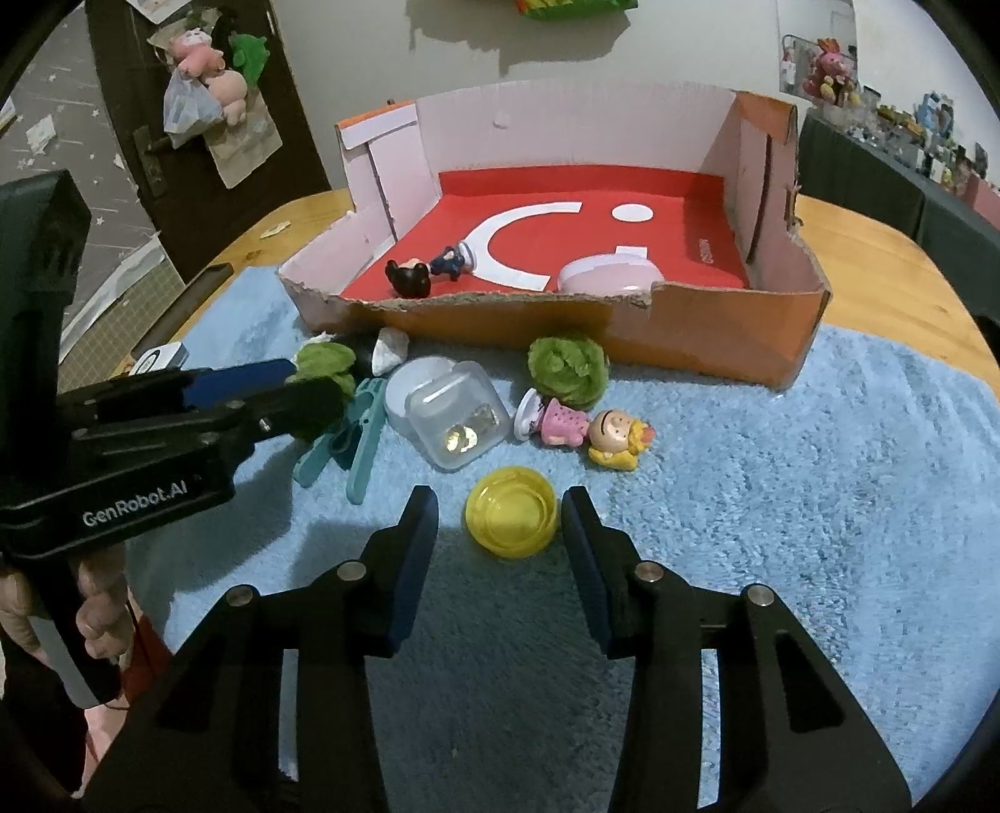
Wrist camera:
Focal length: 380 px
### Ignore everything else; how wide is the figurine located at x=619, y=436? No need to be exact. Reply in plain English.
To grasp the figurine located at x=619, y=436, the gripper must open about 2 centimetres.

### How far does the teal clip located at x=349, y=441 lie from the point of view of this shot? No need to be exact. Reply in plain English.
Seen from the camera, the teal clip located at x=349, y=441 lies at a depth of 16 centimetres.

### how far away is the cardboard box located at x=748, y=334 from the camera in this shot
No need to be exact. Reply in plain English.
From the viewpoint of this photo, the cardboard box located at x=748, y=334 is 12 centimetres away.

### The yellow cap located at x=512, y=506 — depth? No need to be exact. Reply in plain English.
The camera sees the yellow cap located at x=512, y=506 at a depth of 13 centimetres.

